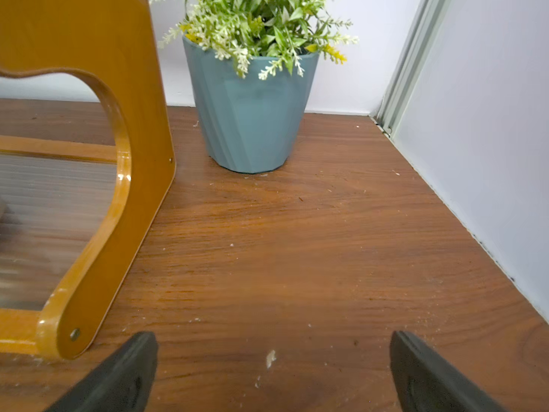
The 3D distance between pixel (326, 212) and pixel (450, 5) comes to 14.1 in.
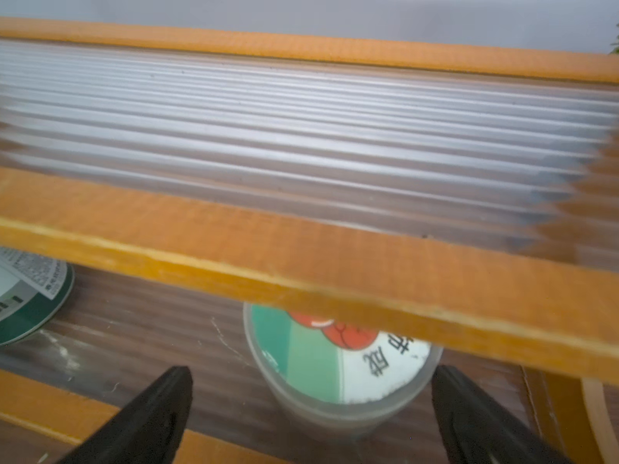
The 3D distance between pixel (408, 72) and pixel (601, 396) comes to 7.5 in.
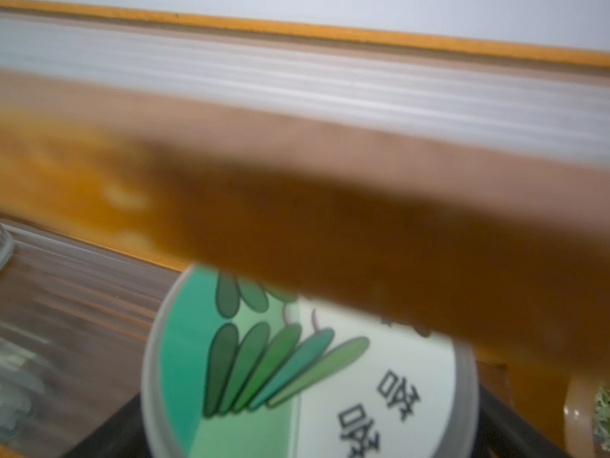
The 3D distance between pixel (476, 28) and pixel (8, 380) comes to 16.1 in.
